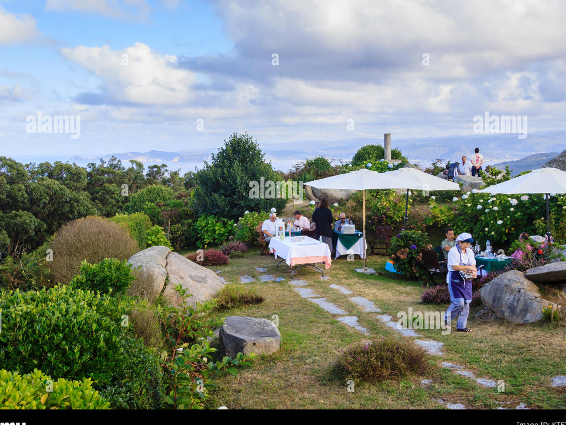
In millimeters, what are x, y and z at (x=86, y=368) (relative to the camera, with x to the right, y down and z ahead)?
(-1533, 1216, 3419)

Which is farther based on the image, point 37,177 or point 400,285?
point 37,177

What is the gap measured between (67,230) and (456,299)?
817 cm

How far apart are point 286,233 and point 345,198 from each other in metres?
6.42

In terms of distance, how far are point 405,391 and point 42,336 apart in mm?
3432

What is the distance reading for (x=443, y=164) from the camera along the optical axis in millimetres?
23350

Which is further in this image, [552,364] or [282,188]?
[282,188]

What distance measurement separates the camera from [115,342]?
356cm

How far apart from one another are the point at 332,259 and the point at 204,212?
629cm

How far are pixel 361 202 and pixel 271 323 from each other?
11.4m

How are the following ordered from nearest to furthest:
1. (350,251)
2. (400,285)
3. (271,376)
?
(271,376)
(400,285)
(350,251)

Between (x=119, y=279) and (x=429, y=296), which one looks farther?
(x=429, y=296)

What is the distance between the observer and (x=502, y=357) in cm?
546

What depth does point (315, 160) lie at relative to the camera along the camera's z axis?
2545 centimetres

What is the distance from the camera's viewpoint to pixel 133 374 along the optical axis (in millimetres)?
3729

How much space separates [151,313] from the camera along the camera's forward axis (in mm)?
5626

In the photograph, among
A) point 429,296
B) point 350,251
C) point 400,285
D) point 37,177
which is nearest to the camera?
point 429,296

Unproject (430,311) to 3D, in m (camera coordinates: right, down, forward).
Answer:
(2.58, 1.72, 7.79)

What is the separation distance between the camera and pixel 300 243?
35.8ft

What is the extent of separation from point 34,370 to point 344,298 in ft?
22.3

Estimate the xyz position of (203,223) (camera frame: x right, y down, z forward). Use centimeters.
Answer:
(-295, 42, 1645)

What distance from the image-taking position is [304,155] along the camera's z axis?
1095 inches

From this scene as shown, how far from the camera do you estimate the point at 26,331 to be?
133 inches
